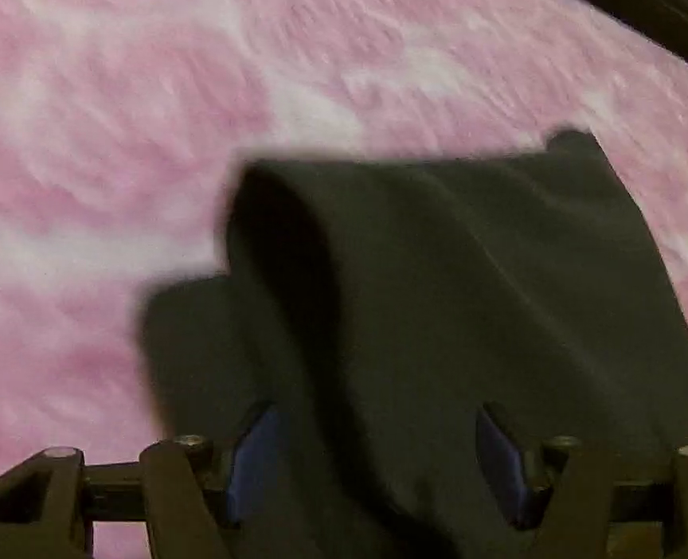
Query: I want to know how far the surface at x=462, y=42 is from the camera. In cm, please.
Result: 43.0 centimeters
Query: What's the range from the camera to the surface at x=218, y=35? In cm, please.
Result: 31.2 centimeters
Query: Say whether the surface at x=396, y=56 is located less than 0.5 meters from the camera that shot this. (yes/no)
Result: yes
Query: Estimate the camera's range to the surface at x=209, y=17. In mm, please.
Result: 314 millimeters
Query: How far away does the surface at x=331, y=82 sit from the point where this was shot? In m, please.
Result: 0.340 meters
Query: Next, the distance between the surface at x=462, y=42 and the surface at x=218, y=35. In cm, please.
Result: 20.7 centimeters
